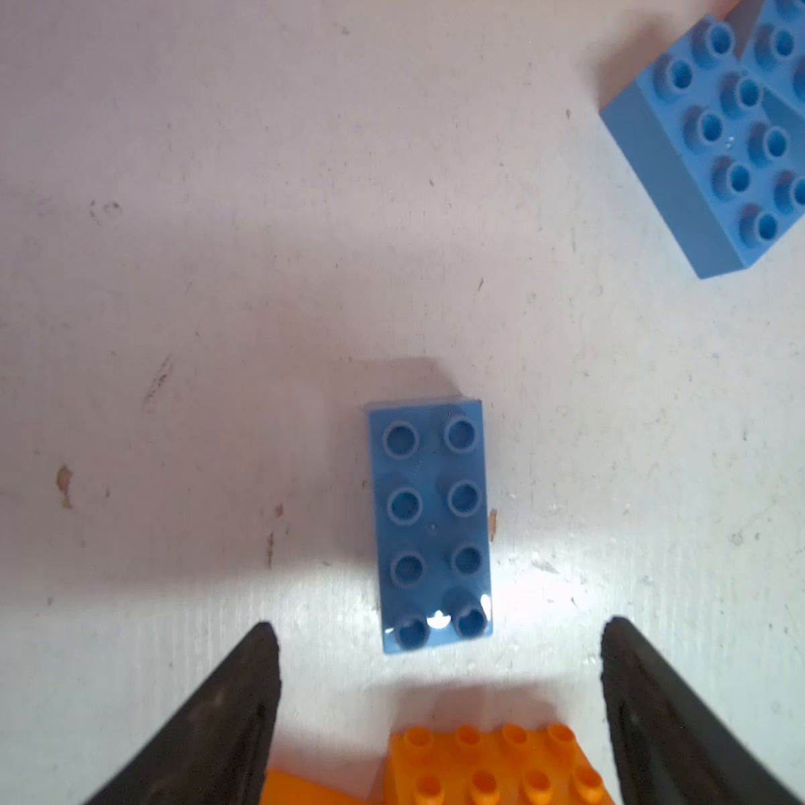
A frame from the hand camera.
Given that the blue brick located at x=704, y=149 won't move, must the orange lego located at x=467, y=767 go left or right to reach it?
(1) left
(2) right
2
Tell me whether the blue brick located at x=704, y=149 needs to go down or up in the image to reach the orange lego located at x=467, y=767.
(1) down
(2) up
1
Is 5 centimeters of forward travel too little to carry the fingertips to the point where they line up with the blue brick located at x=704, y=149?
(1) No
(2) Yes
2
